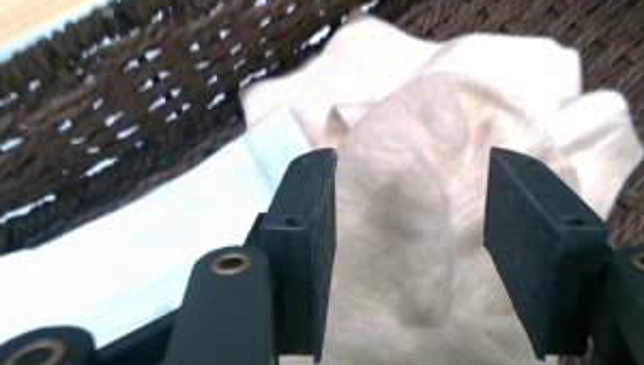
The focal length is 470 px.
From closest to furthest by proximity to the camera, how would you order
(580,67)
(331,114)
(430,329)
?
(430,329)
(331,114)
(580,67)

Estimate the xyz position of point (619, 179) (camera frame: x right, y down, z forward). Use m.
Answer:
(0.095, -0.001, 0.140)

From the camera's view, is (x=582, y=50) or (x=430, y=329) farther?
(x=582, y=50)

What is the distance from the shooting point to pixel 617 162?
14.0 cm

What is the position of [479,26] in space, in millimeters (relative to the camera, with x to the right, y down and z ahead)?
(67, -66, 189)

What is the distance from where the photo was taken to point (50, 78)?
138 millimetres

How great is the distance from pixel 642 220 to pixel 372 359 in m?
0.101

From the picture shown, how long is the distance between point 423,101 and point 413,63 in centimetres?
4.7

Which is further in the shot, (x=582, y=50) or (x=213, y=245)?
(x=582, y=50)

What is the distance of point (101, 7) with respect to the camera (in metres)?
0.134

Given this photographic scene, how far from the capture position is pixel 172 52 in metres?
0.154

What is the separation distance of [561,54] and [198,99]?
0.133 metres

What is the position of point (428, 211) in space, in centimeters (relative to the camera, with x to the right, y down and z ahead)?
(2.9, 0.8, 12.6)

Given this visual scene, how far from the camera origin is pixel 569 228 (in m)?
0.068

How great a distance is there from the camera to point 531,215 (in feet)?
0.258

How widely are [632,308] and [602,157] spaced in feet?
0.310

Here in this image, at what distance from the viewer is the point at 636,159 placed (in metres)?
0.142

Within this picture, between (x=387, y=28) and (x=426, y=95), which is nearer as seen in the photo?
(x=426, y=95)

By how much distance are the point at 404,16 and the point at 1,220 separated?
17.1 centimetres

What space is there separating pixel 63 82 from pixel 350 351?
11.2cm

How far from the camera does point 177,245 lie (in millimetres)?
157

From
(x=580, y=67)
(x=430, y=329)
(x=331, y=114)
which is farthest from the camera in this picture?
(x=580, y=67)

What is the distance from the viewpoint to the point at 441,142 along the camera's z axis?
13.1 centimetres
